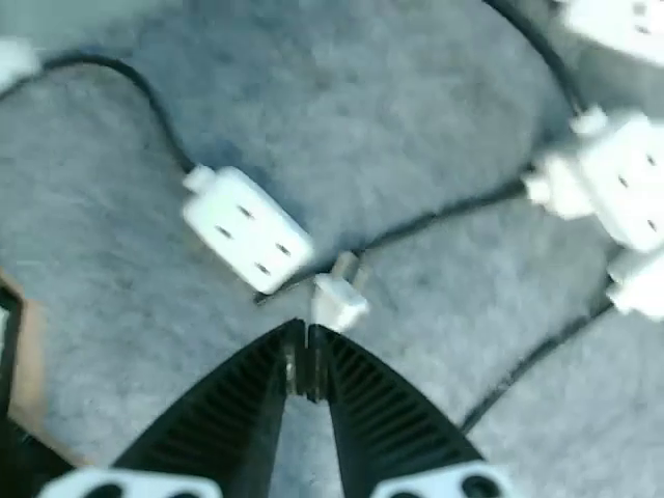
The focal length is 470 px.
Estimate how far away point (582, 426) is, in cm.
23.9
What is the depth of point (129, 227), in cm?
20.8
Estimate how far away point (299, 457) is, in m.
0.235
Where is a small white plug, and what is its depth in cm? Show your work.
Pixel: (339, 305)
Endpoints: (314, 292), (360, 292)
Size in the image = 360 - 314 = 46 px
Physical size ≈ 2.1 cm
Distance from the camera = focal length · physical size / size in the image = 470 · 2.1 / 46 = 21.5 cm
